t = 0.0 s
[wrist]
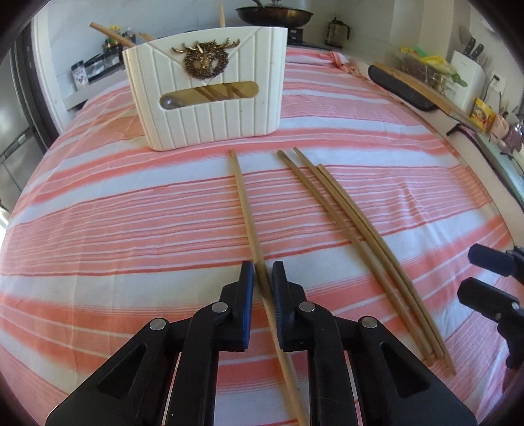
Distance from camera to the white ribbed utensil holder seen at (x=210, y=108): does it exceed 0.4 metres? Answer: No
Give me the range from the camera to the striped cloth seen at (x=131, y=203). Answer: Approx. 0.154 metres
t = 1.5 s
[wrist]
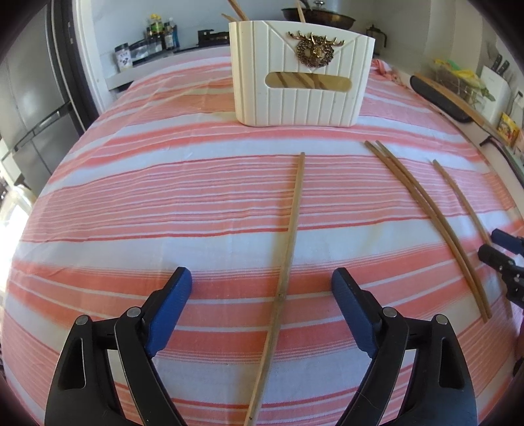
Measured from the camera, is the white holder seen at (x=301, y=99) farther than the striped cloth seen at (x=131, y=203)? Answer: Yes
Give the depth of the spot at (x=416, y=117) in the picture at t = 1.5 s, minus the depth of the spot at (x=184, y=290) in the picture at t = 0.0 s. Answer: 0.153 metres
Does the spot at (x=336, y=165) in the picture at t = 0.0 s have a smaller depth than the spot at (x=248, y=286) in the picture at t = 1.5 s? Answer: No
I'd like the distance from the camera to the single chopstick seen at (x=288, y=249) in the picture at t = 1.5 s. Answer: Approx. 0.126 metres
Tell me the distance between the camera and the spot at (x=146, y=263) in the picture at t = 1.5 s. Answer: Approx. 0.120 metres
